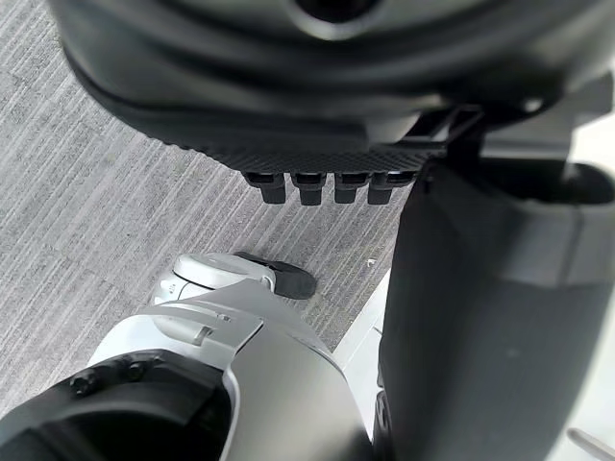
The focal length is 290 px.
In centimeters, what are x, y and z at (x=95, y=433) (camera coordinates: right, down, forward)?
(-5.4, 4.6, 6.8)

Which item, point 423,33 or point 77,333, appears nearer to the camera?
point 423,33

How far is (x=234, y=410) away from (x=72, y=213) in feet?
2.172

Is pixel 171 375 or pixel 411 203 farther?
pixel 171 375

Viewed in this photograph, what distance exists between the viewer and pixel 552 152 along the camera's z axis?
0.142 feet

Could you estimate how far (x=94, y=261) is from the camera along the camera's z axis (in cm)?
56.5

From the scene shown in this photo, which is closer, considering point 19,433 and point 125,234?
point 19,433

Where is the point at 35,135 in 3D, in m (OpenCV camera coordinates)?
(-0.545, -0.207, 0.536)

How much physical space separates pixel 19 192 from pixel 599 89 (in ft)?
2.607

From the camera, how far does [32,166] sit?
21.14 inches

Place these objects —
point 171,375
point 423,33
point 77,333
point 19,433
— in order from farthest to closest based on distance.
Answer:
point 77,333
point 171,375
point 19,433
point 423,33

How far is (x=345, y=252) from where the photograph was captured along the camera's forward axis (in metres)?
0.652

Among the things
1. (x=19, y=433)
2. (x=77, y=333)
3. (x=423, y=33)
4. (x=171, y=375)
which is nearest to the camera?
(x=423, y=33)

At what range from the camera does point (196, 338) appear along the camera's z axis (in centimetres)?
12.1

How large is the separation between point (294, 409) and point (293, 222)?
545 millimetres

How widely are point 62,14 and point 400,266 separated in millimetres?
75

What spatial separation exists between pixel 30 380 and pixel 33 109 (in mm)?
534

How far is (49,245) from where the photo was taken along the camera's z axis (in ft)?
1.804

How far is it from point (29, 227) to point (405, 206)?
0.750 m

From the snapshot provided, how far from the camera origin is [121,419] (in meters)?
0.073

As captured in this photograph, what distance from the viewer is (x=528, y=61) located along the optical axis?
0.039 meters

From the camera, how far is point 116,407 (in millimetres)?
76

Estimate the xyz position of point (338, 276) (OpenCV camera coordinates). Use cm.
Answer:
(4.1, 7.2, 65.2)
